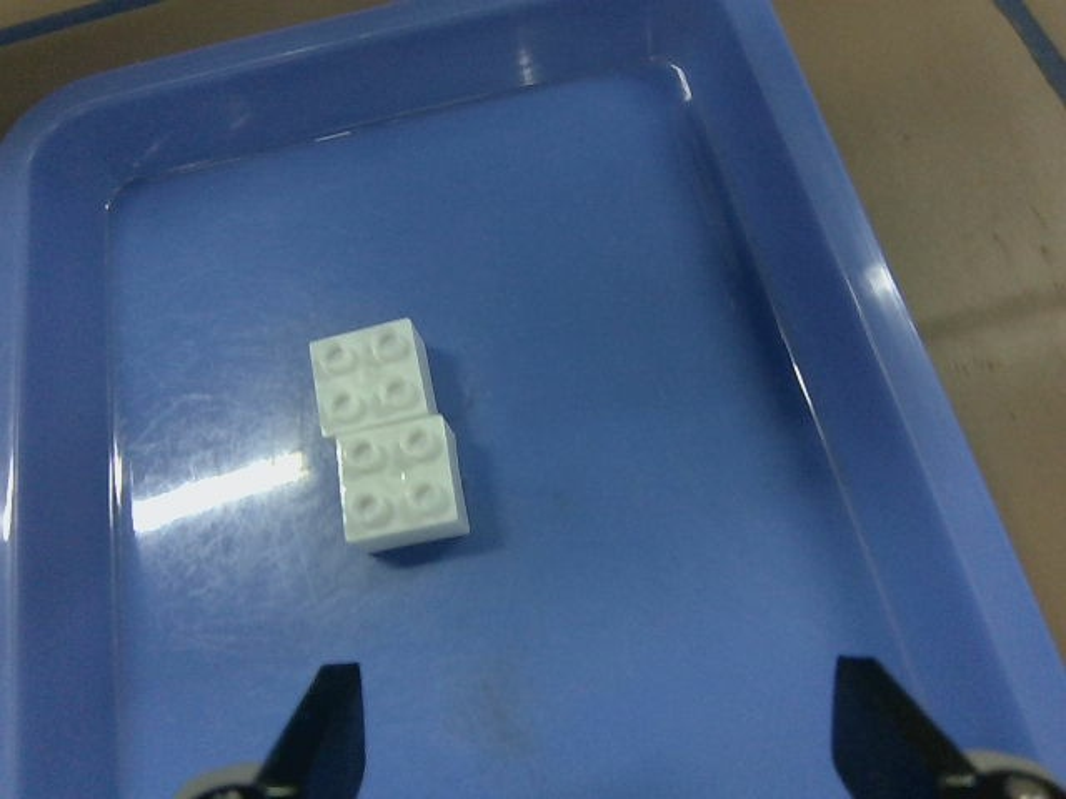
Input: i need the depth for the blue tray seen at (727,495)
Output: 0.228 meters.
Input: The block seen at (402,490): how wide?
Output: 0.033 meters.
